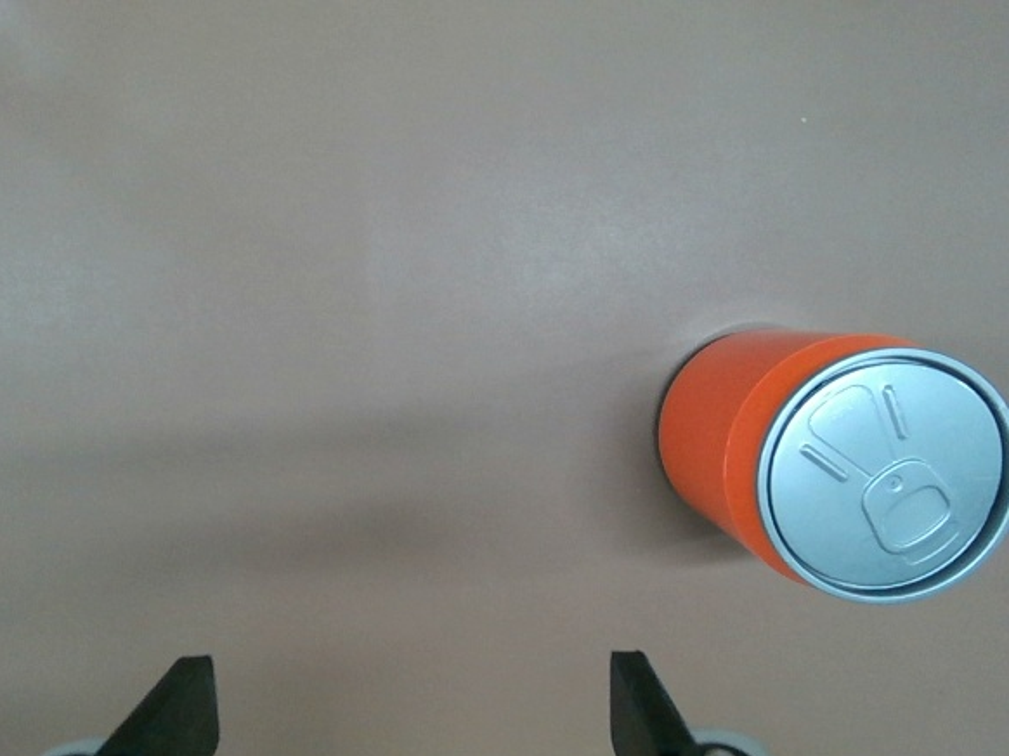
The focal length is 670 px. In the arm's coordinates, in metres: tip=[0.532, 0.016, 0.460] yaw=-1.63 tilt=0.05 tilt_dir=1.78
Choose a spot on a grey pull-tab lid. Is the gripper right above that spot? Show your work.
Grey pull-tab lid: pixel (883, 477)
Going straight down, the gripper lands at: (465, 418)
Gap right in the picture ≈ 0.267 m
Gap up in the picture ≈ -0.013 m
Picture right, in the arm's axes = (cos(yaw), sin(yaw)) = (cos(-1.63), sin(-1.63)) = (-0.059, -0.998)
Picture up, in the arm's axes = (-sin(yaw), cos(yaw)) = (0.998, -0.059)
Move = gap right · picture right + gap up · picture up = 0.267 · (-0.059, -0.998) + (-0.013) · (0.998, -0.059) = (-0.029, -0.266) m
Goal = tip + move = (0.532, 0.016) + (-0.029, -0.266) = (0.503, -0.250) m
Distance to move = √((-0.029)² + (-0.266)²) = 0.268 m
Lined up (within 0.02 m)? 0.268 ≥ 0.02, so no
